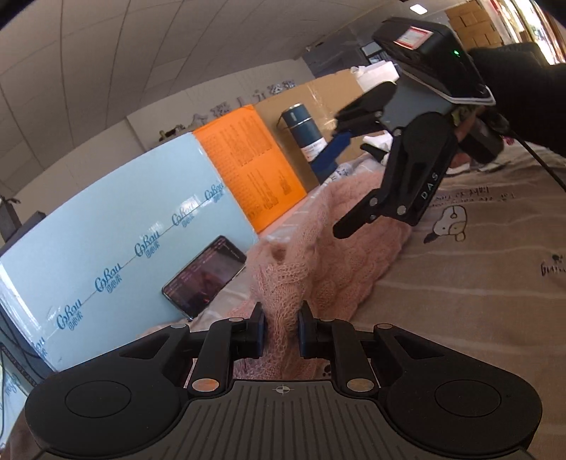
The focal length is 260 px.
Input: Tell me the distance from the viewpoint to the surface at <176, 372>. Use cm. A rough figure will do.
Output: I'd say 7 cm.
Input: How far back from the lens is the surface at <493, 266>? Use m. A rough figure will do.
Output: Depth: 0.16 m.
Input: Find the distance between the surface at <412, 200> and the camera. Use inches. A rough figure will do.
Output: Roughly 6 in from the viewpoint.
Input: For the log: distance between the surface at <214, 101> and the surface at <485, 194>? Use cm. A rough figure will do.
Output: Close to 496 cm.
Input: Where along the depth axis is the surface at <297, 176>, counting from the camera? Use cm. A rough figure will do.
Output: Maybe 68 cm.
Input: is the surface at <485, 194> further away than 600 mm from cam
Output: no
